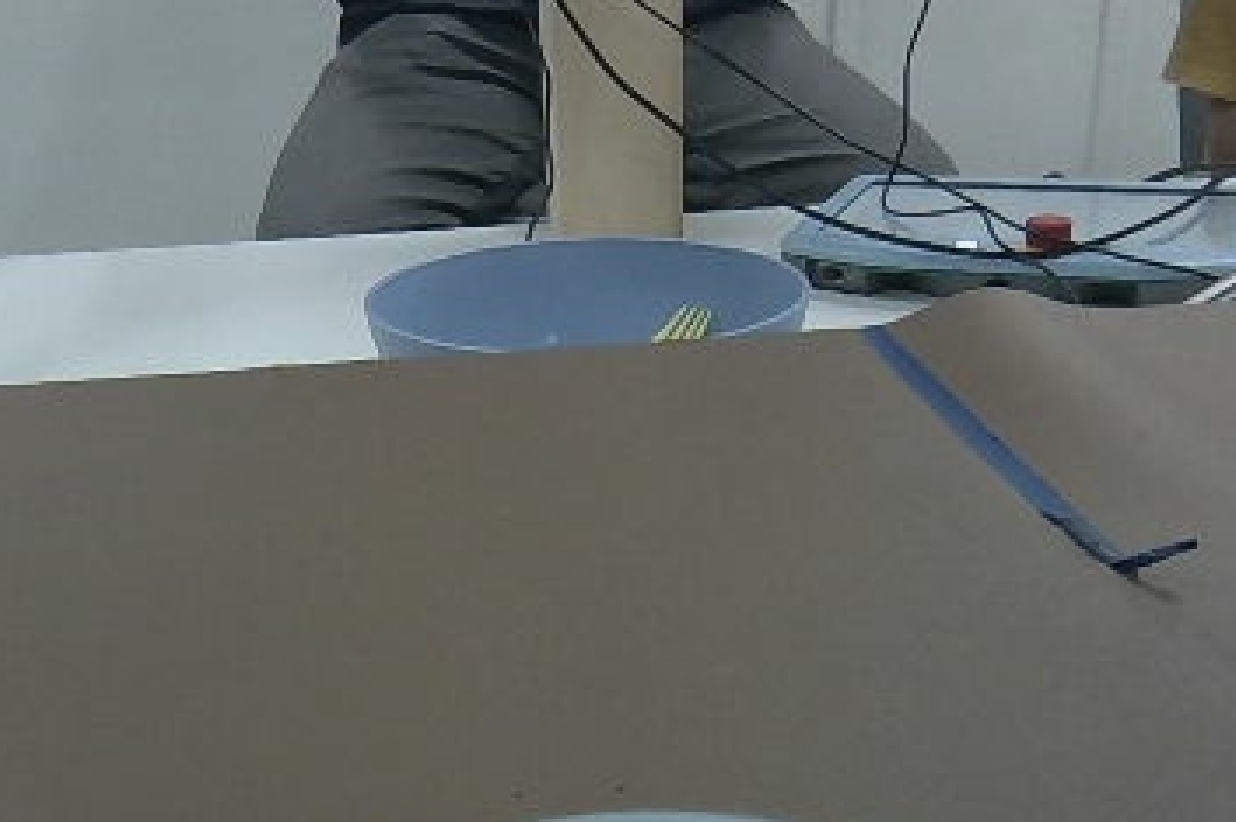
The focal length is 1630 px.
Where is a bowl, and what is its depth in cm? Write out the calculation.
Position in the image: (558, 292)
Opposite edges: (365, 307), (798, 275)
Apparent span = sqrt((798 - 365)**2 + (307 - 275)**2) = 434 px
Actual span ~ 19.8 cm
Depth = focal length * actual span / apparent span = 1630 * 19.8 / 434 = 74.4 cm
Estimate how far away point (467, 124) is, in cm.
139.9
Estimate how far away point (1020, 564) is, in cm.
43.5
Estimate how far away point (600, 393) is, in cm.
57.8
